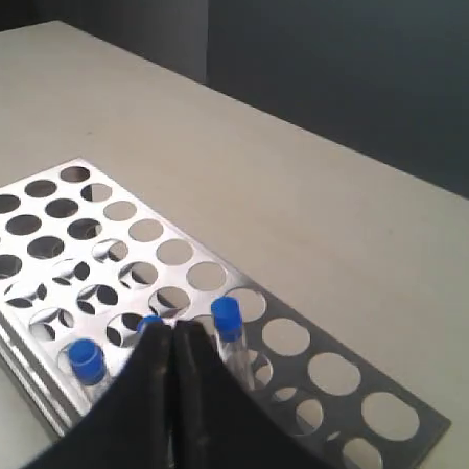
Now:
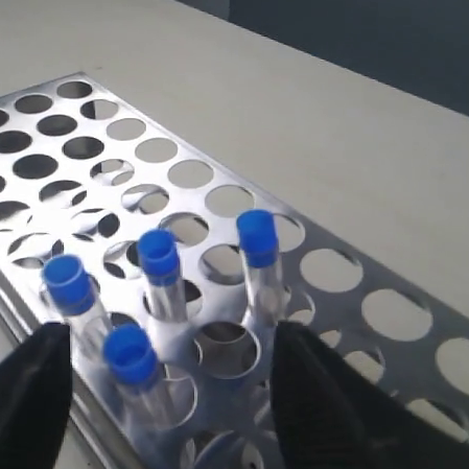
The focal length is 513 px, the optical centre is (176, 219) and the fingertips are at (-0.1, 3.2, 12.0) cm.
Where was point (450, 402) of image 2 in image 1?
[370, 442]
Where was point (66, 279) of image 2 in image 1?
[86, 359]
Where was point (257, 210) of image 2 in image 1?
[227, 296]
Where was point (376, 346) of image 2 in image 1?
[317, 399]
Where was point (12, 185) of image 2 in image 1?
[27, 265]
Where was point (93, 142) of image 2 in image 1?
[92, 223]
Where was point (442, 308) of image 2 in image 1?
[368, 368]
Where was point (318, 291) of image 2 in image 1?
[275, 355]
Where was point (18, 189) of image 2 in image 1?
[33, 270]
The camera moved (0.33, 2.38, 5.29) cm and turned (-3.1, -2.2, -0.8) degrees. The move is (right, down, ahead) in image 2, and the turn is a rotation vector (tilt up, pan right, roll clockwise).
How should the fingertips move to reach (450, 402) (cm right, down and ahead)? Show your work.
Same point in image 1: (370, 442)
Lens distortion: small
With the camera's turn undone = (370, 442) rotated by (3.1, 2.2, 0.8) degrees = (385, 416)
Disparity in x = 385 - 450 = -65 px
Pixels from centre = 385 - 176 = 209 px
Depth = (focal length * move right - pixels from centre * move ahead) / disparity = (513 * 0.33 - 209 * 5.29) / (-65) = (169.29 - 1105.61) / (-65) = -936.32 / (-65) = 14.4 cm
Right of the camera = (x - centre x) * depth / focal length = (450 - 176) * 14.4 / 513 = 7.7 cm
Down from the camera = (y - centre y) * depth / focal length = (402 - 219) * 14.4 / 513 = 5.1 cm
Offset = (right, down, depth) - fingertips = (7.7, 5.1, 14.4) - (-0.1, 3.2, 12.0) = (7.8, 1.9, 2.4) cm
Between the fingers? no
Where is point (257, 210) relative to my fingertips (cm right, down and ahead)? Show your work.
Same point in image 1: (227, 296)
Lens distortion: small
With the camera's turn undone = (227, 296) rotated by (3.1, 2.2, 0.8) degrees = (246, 269)
Disparity in y = 269 - 210 = 59 px
Pixels from centre = 269 - 219 = 50 px
Depth = (focal length * move down - pixels from centre * move ahead) / disparity = (513 * 2.38 - 50 * 5.29) / 59 = (1220.94 - 264.5) / 59 = 956.44 / 59 = 16.2 cm
Right of the camera = (x - centre x) * depth / focal length = (257 - 176) * 16.2 / 513 = 2.6 cm
Down from the camera = (y - centre y) * depth / focal length = (210 - 219) * 16.2 / 513 = -0.3 cm
Offset = (right, down, depth) - fingertips = (2.6, -0.3, 16.2) - (-0.1, 3.2, 12.0) = (2.7, -3.5, 4.2) cm
Between the fingers? no
